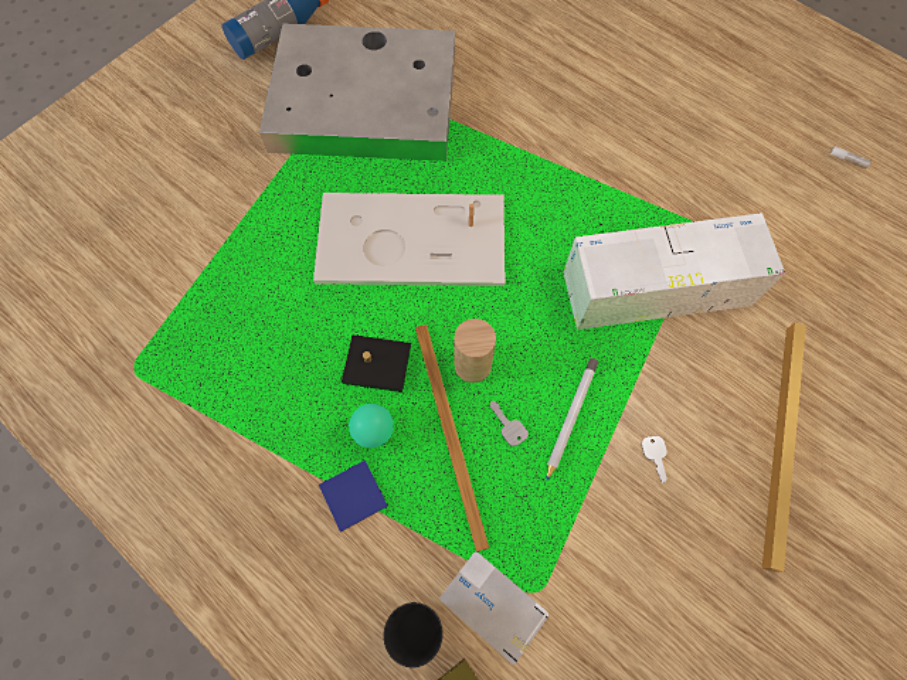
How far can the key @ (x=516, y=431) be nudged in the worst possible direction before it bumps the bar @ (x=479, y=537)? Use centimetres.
4.0
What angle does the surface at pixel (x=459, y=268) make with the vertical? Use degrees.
90
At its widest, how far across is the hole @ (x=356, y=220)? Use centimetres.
1.4
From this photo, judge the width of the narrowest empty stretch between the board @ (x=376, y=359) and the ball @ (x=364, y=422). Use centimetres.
2.4
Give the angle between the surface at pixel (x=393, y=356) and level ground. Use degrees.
0
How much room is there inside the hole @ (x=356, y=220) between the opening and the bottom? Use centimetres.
0.4
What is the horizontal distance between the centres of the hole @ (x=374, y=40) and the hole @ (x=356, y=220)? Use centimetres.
24.1
